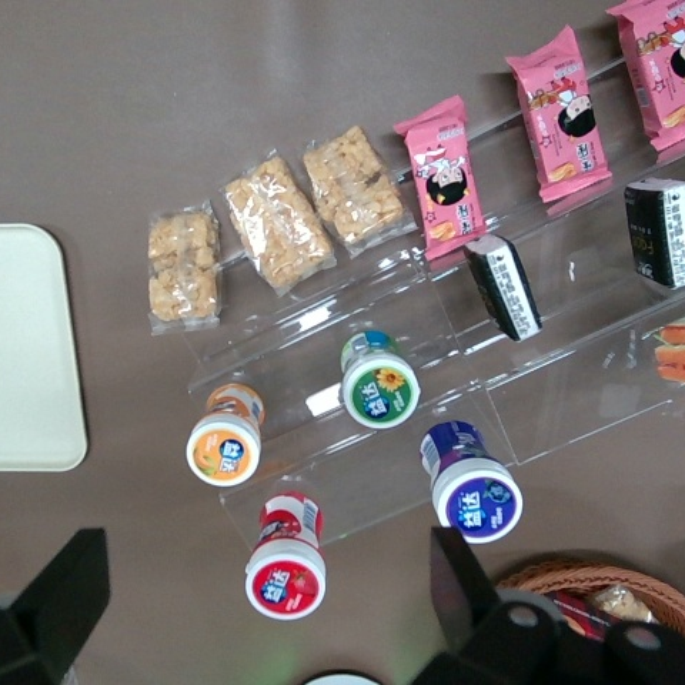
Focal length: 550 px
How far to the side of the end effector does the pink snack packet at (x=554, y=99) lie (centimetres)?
20.3 cm to the right or so.

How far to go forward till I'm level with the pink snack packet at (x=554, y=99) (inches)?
Close to 12.1 in.

